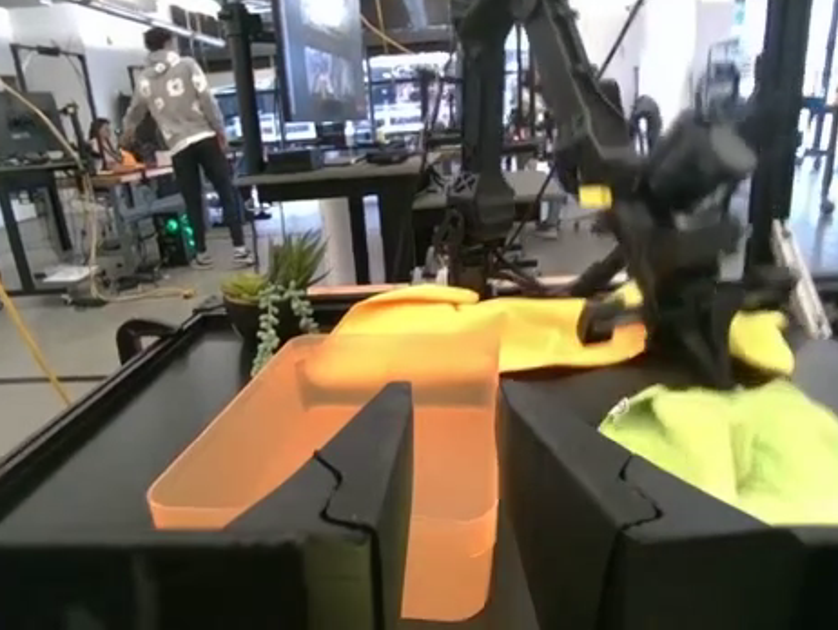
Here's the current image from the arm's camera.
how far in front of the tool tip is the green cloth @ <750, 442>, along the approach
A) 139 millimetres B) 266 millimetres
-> B
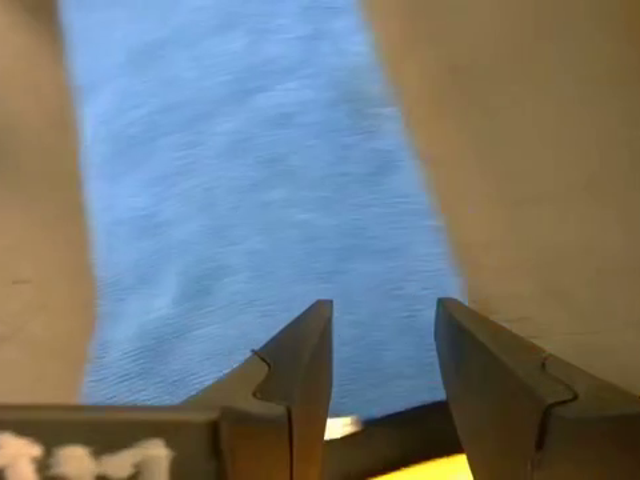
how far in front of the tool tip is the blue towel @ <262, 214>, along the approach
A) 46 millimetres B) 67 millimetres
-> B
